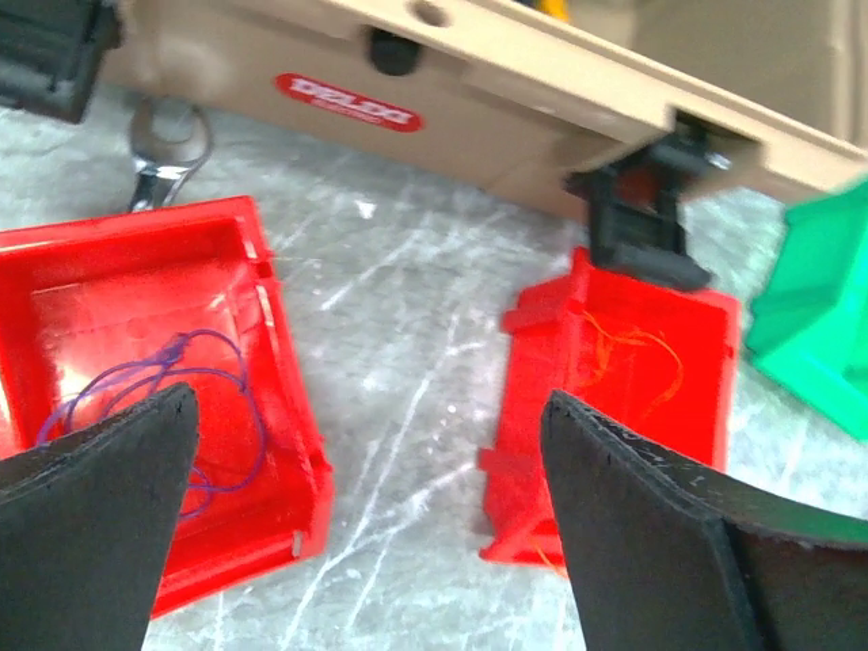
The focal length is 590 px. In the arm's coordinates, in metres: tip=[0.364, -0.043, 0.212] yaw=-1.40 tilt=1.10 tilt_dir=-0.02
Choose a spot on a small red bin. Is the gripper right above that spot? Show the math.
Small red bin: pixel (76, 292)
Going straight down, the gripper lands at: (289, 412)
Gap right in the picture ≈ -0.101 m
Gap up in the picture ≈ 0.061 m
Picture right, in the arm's axes = (cos(yaw), sin(yaw)) = (cos(-1.40), sin(-1.40)) = (0.170, -0.985)
Picture up, in the arm's axes = (-sin(yaw), cos(yaw)) = (0.985, 0.170)
Move = gap right · picture right + gap up · picture up = -0.101 · (0.170, -0.985) + 0.061 · (0.985, 0.170) = (0.043, 0.110) m
Goal = tip + move = (0.364, -0.043) + (0.043, 0.110) = (0.407, 0.067) m
Distance to move = √(0.043² + 0.110²) = 0.118 m
Lined up (within 0.02 m)? 0.118 ≥ 0.02, so no
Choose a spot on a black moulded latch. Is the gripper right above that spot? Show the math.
Black moulded latch: pixel (8, 53)
Going straight down, the gripper lands at: (289, 412)
Gap right in the picture ≈ -0.103 m
Gap up in the picture ≈ 0.105 m
Picture right, in the arm's axes = (cos(yaw), sin(yaw)) = (cos(-1.40), sin(-1.40)) = (0.170, -0.985)
Picture up, in the arm's axes = (-sin(yaw), cos(yaw)) = (0.985, 0.170)
Move = gap right · picture right + gap up · picture up = -0.103 · (0.170, -0.985) + 0.105 · (0.985, 0.170) = (0.086, 0.119) m
Goal = tip + move = (0.364, -0.043) + (0.086, 0.119) = (0.450, 0.076) m
Distance to move = √(0.086² + 0.119²) = 0.147 m
Lined up (within 0.02 m)? 0.147 ≥ 0.02, so no
